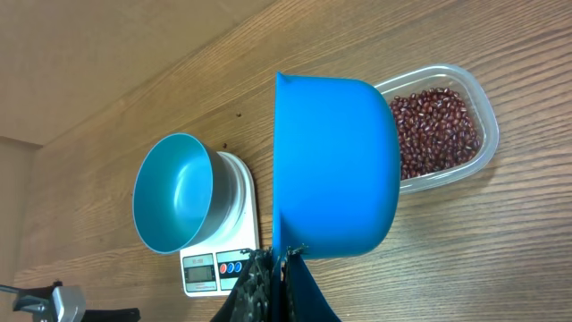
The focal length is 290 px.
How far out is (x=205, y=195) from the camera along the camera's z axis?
1.486 feet

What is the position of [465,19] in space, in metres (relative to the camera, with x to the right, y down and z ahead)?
(0.219, -0.169, 0.346)

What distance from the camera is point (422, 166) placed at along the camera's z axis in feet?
0.959

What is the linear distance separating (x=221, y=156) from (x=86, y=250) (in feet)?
1.528

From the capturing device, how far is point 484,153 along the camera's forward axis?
247 millimetres

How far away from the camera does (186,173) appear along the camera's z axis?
47.2 cm

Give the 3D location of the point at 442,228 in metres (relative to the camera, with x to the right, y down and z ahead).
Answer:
(0.172, 0.075, 0.312)

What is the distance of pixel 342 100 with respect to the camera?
0.331ft

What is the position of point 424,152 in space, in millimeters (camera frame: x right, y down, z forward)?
(144, -7, 295)

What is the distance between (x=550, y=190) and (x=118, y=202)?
71.7cm

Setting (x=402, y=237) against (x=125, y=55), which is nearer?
(x=402, y=237)

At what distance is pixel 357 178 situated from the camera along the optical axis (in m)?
0.092

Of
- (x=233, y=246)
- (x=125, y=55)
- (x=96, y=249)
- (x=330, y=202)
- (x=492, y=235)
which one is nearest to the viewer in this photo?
(x=330, y=202)

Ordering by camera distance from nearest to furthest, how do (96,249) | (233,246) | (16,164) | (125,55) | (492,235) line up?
(492,235), (233,246), (125,55), (96,249), (16,164)

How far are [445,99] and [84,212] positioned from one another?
78.9 cm

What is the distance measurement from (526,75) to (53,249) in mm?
1007

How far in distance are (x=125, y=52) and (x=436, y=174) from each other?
61.2 centimetres

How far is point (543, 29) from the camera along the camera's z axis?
304 millimetres

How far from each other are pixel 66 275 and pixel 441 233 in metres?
0.799

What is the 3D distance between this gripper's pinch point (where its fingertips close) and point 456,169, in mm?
221

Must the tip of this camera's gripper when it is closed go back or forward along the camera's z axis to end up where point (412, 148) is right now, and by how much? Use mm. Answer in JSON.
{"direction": "forward", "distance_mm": 206}

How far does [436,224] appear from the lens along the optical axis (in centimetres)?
31.6

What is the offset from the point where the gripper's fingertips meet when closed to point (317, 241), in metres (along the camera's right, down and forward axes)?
(0.011, -0.008, 0.001)

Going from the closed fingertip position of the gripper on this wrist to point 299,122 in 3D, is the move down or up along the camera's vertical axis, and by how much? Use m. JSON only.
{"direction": "up", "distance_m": 0.047}

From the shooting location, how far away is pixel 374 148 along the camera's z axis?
0.094m

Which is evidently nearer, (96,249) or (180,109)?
(180,109)

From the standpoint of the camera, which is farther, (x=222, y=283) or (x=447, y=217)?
(x=222, y=283)
